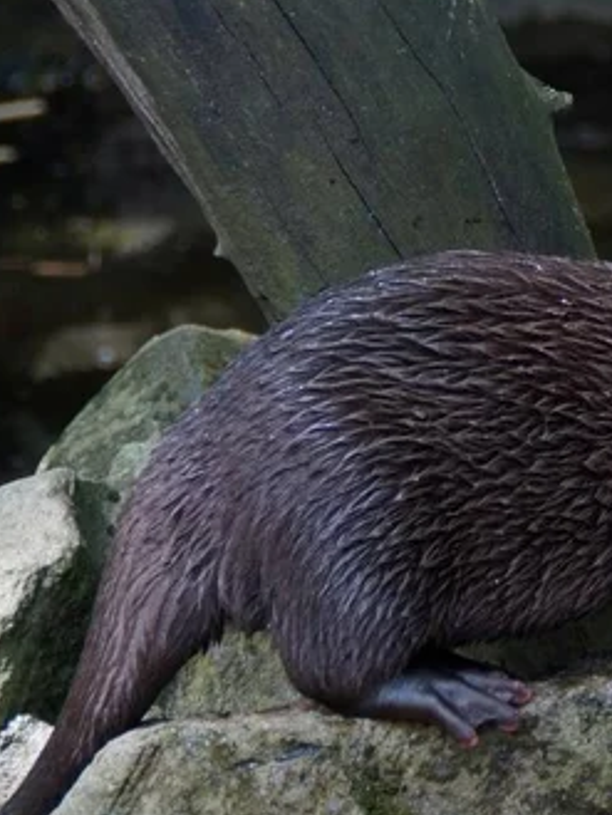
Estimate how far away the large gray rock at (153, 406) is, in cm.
291.6
